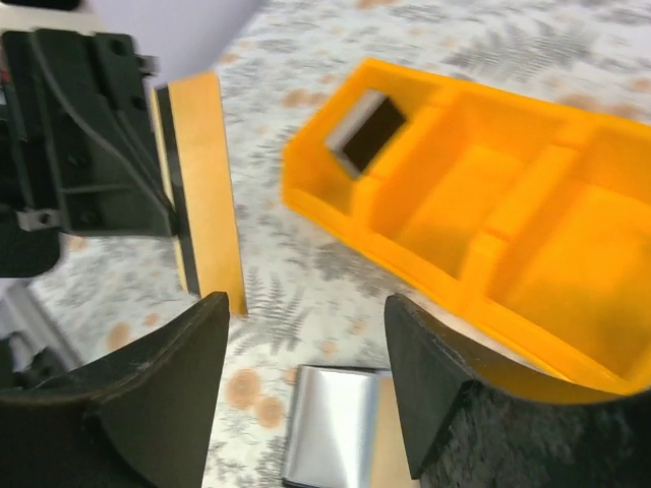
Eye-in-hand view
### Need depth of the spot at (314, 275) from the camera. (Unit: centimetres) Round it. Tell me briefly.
The spot at (314, 275) has a depth from the camera of 47 centimetres.

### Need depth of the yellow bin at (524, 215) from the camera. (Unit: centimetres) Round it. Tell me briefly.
The yellow bin at (524, 215) has a depth from the camera of 32 centimetres.

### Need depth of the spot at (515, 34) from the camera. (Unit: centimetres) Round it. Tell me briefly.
The spot at (515, 34) has a depth from the camera of 52 centimetres.

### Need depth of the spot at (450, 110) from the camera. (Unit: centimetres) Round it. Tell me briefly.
The spot at (450, 110) has a depth from the camera of 41 centimetres.

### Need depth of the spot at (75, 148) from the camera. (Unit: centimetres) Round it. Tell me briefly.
The spot at (75, 148) has a depth from the camera of 22 centimetres.

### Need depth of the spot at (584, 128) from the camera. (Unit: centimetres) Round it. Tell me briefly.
The spot at (584, 128) has a depth from the camera of 34 centimetres.

